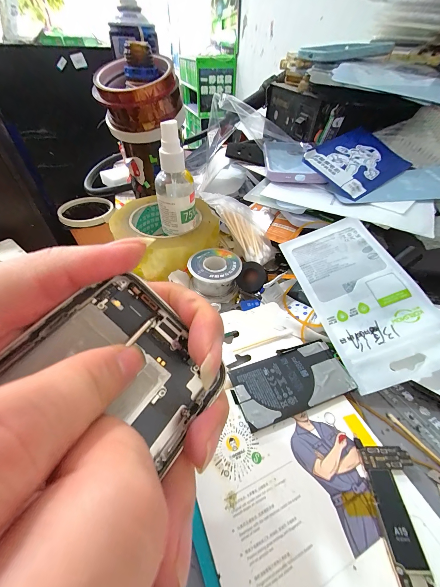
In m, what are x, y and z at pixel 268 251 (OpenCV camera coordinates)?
(0.054, -0.048, 0.261)

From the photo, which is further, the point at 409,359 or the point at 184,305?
the point at 409,359

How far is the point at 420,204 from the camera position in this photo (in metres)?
0.247

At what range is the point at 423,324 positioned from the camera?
17.8 cm

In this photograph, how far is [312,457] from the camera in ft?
0.486

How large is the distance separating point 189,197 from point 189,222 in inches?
1.07

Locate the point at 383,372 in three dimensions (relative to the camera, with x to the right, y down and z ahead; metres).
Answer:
(0.123, 0.059, 0.175)

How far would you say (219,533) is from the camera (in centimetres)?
12.2

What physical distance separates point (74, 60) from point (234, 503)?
149.5 cm

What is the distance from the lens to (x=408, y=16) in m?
0.528

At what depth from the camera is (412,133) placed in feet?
1.040

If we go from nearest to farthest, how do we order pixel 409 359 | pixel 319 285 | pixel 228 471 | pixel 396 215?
pixel 228 471, pixel 409 359, pixel 319 285, pixel 396 215

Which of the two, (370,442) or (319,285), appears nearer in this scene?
(370,442)

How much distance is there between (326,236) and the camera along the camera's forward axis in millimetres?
235

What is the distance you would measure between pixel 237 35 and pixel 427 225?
61.21 inches

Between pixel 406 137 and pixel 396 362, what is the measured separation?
32.4 cm

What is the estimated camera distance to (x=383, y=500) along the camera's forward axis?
0.130 meters

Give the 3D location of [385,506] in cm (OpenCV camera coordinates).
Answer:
(9.2, 11.8, 12.9)

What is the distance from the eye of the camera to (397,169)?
0.965 ft

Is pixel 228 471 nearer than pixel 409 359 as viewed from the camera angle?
Yes

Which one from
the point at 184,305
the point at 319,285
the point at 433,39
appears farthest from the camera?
the point at 433,39

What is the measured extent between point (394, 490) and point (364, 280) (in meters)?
0.144

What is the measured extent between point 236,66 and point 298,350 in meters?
1.703
